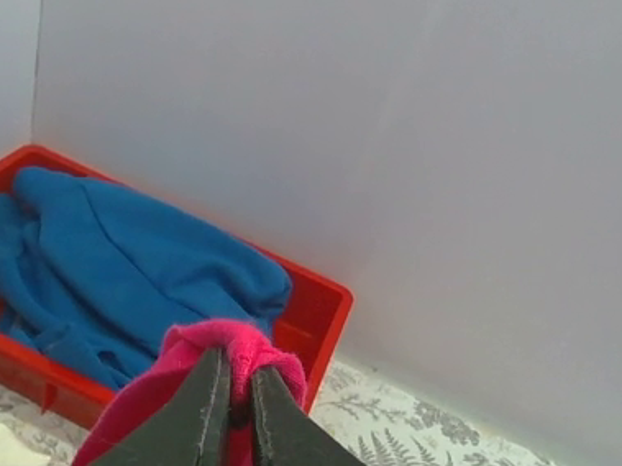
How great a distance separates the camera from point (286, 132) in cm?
68.1

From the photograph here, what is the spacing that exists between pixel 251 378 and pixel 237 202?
61.6cm

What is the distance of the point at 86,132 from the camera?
2.421ft

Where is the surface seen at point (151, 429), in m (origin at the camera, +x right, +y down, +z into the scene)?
(-0.024, 0.030, 0.093)

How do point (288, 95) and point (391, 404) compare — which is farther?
point (391, 404)

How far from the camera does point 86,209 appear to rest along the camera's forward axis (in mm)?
675

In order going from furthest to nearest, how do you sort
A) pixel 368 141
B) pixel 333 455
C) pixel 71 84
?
pixel 71 84
pixel 368 141
pixel 333 455

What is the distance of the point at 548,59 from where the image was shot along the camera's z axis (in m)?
0.593

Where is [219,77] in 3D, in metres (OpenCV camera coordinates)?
(-0.095, -0.159, 0.671)

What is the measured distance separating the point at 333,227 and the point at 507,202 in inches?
7.06

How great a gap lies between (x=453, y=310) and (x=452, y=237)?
3.56 inches

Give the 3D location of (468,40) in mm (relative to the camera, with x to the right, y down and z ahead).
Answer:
(137, -169, 601)

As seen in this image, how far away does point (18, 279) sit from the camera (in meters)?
0.600

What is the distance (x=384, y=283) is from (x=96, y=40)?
40.9cm

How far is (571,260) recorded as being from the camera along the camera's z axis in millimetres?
667

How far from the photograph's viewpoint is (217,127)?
69.7 cm

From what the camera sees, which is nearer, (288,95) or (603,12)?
(603,12)

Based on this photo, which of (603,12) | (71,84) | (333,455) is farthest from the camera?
(71,84)

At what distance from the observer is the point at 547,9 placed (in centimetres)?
57.6

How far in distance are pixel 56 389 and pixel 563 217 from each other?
1.649ft

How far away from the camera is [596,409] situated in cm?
73.5

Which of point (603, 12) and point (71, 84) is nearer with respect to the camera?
point (603, 12)

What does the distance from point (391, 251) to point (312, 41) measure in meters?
0.234
